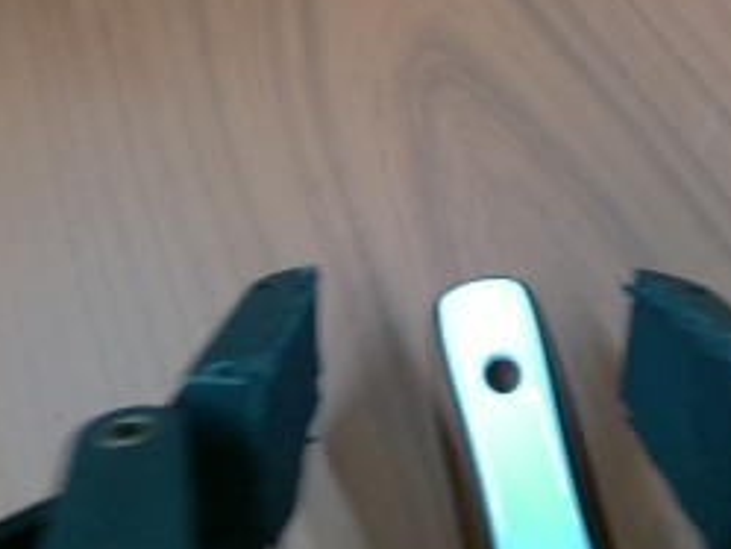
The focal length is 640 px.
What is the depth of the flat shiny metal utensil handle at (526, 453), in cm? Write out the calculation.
Actual size ~ 1.5 cm
Edge pixels: (473, 467), (567, 443)
Size in pixels = sqrt((567 - 473)**2 + (467 - 443)**2) = 97 px
Distance from the camera = focal length * actual size / size in pixels = 640 * 1.5 / 97 = 9.9 cm
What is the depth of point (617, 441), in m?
0.108
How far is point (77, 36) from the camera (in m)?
0.154
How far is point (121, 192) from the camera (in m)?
0.136
